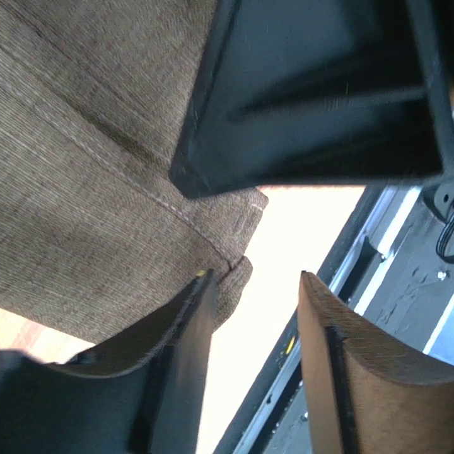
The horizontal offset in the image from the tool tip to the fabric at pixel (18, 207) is 8.4cm to the left.
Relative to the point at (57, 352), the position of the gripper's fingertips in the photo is higher.
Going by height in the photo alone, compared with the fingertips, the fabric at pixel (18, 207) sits higher.
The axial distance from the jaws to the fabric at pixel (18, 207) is 1.6cm.
